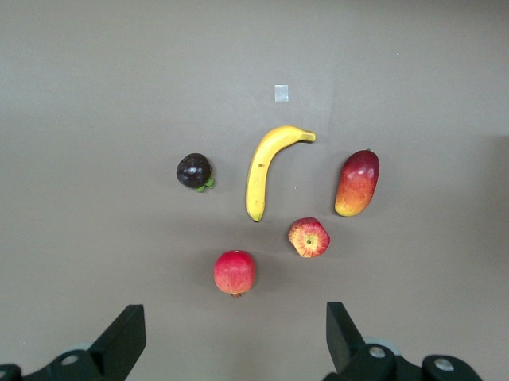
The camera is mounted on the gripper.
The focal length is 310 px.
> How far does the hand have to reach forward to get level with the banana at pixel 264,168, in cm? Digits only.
38.4
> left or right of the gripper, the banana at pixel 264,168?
right
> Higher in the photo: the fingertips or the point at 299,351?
the fingertips
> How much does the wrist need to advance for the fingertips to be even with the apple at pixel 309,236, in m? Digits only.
0.362
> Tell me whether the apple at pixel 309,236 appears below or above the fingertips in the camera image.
above
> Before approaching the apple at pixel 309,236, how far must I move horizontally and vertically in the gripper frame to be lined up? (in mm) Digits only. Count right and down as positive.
[100, 43]
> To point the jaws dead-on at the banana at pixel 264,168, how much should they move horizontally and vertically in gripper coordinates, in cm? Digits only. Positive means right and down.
[2.3, -7.3]
